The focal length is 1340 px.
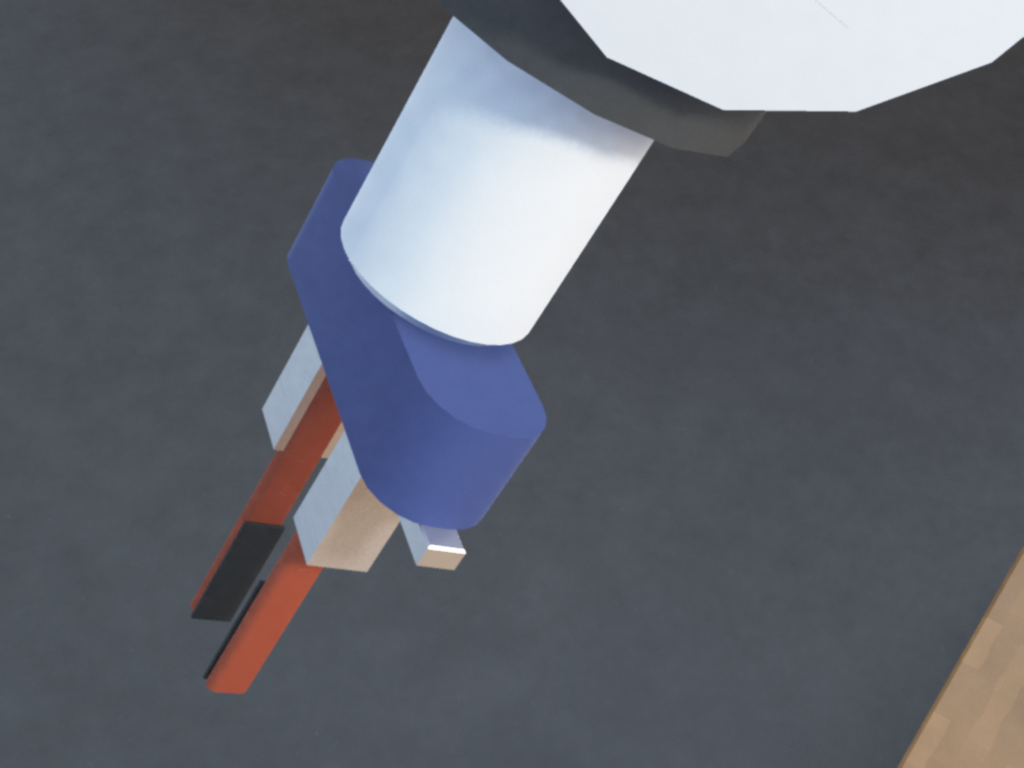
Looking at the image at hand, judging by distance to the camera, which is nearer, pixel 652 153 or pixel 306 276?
pixel 306 276

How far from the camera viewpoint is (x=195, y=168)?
2.19 meters

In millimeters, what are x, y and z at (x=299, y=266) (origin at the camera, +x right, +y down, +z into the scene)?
(-50, -28, 313)

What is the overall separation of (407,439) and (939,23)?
0.12m

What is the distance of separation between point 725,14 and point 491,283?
7.6 centimetres

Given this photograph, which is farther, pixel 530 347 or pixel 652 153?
pixel 652 153

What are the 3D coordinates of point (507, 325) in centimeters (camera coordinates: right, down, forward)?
(-0.1, -1.2, 27.5)

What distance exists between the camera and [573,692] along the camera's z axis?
1508mm

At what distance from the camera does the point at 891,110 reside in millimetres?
2337

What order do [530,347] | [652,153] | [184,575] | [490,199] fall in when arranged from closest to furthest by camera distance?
1. [490,199]
2. [184,575]
3. [530,347]
4. [652,153]

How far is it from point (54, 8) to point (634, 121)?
8.413 feet

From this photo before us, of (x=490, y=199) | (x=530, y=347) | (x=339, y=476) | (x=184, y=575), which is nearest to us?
(x=490, y=199)

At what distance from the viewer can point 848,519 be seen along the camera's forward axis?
1690 millimetres

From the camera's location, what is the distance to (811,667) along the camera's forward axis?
1.53 m

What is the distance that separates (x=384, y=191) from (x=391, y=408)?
4.3cm

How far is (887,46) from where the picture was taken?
0.22 m

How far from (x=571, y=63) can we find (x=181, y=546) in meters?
1.50

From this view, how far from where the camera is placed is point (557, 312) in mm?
1956

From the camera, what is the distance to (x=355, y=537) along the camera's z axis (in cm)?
29.8

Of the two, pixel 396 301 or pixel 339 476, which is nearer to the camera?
pixel 396 301

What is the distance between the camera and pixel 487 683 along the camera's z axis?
151.5 centimetres

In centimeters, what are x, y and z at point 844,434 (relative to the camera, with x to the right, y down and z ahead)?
(44.6, 6.8, 179.2)

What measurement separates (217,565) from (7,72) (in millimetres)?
2279
